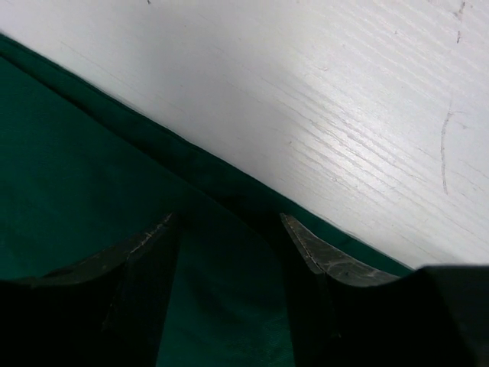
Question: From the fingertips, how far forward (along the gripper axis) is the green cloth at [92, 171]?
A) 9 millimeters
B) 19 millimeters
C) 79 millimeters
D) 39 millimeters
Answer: B) 19 millimeters

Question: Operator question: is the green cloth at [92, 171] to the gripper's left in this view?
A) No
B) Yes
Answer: B) Yes

